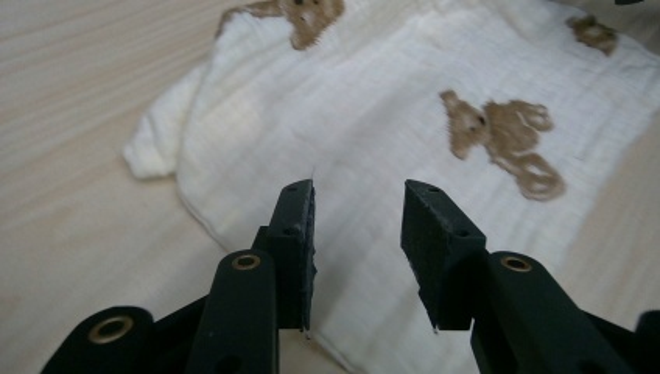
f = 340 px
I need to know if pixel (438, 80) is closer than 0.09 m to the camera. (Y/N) N.
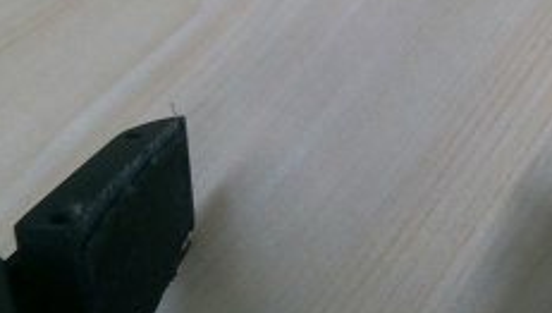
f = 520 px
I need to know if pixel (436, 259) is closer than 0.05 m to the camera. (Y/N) N.
